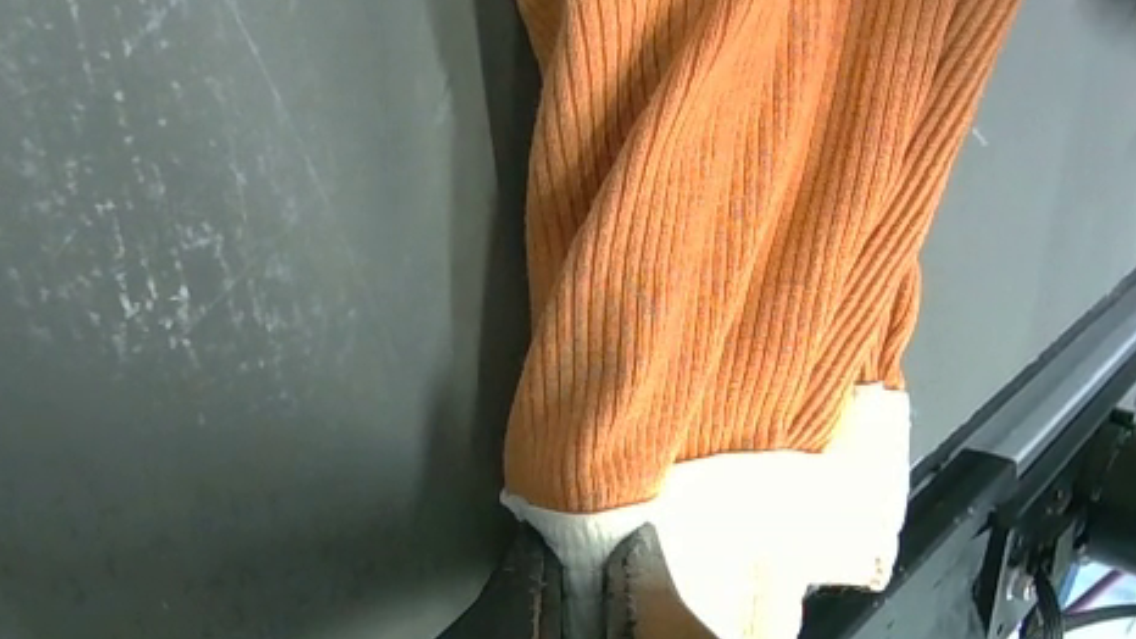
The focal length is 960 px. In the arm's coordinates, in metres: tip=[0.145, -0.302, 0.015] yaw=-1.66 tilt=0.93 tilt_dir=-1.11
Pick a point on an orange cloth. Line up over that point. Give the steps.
Orange cloth: pixel (771, 18)
Spot straight below the gripper: (550, 526)
Gap right in the picture ≈ 0.022 m
Gap up in the picture ≈ 0.075 m
Picture right, in the arm's axes = (cos(yaw), sin(yaw)) = (cos(-1.66), sin(-1.66)) = (-0.089, -0.996)
Picture up, in the arm's axes = (-sin(yaw), cos(yaw)) = (0.996, -0.089)
Move = gap right × picture right + gap up × picture up = 0.022 × (-0.089, -0.996) + 0.075 × (0.996, -0.089) = (0.073, -0.029) m
New position = tip + move = (0.145, -0.302) + (0.073, -0.029) = (0.218, -0.331) m
Length of the move = √(0.073² + (-0.029)²) = 0.079 m
Lined up before the move (within 0.02 m)? 0.079 ≥ 0.02, so no
